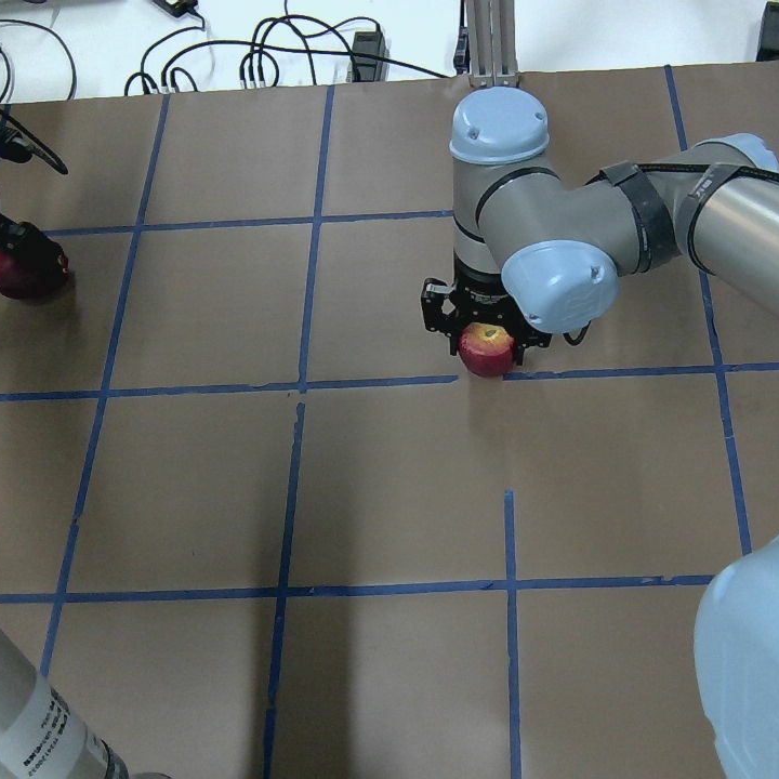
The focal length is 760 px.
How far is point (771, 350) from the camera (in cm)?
87.8
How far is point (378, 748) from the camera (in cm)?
72.8
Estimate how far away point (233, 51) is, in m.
1.234
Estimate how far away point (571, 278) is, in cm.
52.5
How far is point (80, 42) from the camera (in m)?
1.286
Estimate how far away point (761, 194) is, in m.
0.486
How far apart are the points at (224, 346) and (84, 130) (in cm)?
44.6
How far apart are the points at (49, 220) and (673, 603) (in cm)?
93.5
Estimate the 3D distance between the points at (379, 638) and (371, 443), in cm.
21.6
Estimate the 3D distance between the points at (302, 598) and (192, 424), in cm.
24.8
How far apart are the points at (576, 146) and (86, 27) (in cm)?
89.8
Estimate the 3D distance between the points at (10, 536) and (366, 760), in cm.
46.8
